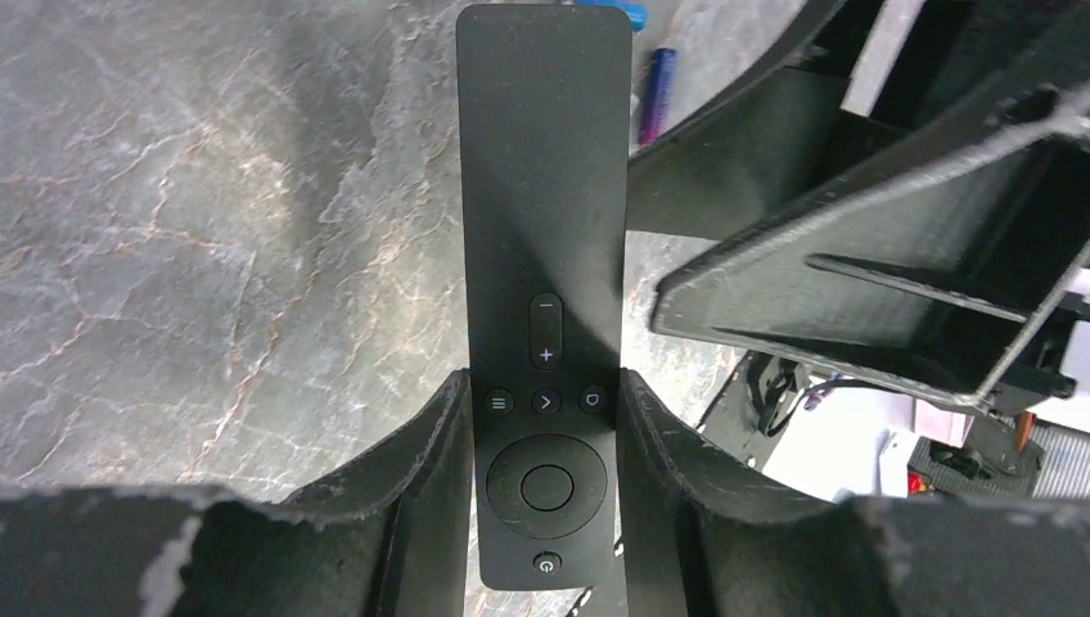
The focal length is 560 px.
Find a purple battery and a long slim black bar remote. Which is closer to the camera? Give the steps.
Purple battery: at (663, 58), depth ≈ 24.3 cm
Long slim black bar remote: at (543, 52), depth ≈ 11.9 cm
Comparison: 11.9 < 24.3
Closer: long slim black bar remote
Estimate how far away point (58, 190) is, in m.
0.12
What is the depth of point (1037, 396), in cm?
30.9
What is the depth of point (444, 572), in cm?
8.7
